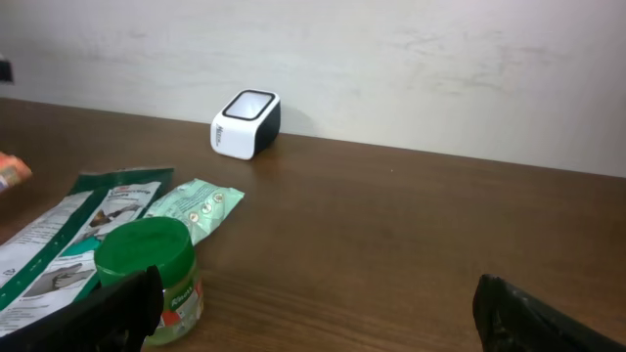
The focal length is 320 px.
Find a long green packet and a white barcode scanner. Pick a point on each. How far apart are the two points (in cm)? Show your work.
Long green packet: at (199, 203), depth: about 35.3 cm
White barcode scanner: at (246, 122), depth: about 52.7 cm
Gap in the image plane: about 12.0 cm
Depth gap = 52.7 - 35.3 = 17.4 cm
Straight-line distance = sqrt(gap in the image plane^2 + depth gap^2) = sqrt(12.0^2 + 17.4^2) = 21.1 cm
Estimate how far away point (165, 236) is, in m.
0.24
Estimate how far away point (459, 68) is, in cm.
52.5
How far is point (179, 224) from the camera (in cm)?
25.8
